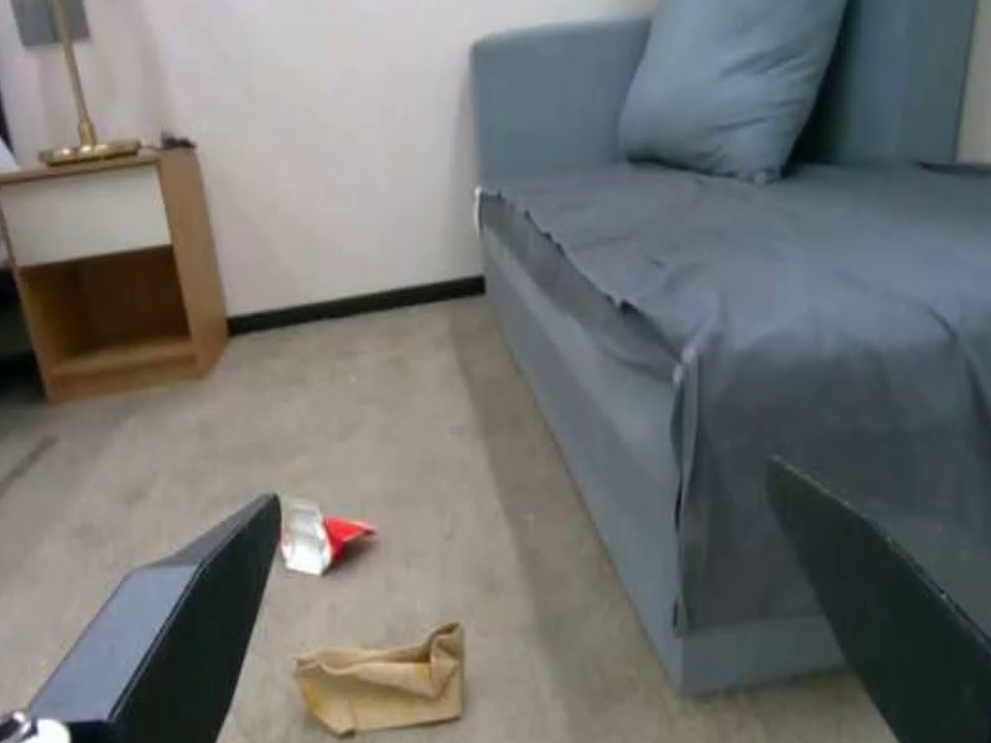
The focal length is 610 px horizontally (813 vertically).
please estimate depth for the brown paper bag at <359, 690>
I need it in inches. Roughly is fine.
roughly 26 in
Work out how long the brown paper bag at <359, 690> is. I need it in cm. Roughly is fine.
roughly 17 cm
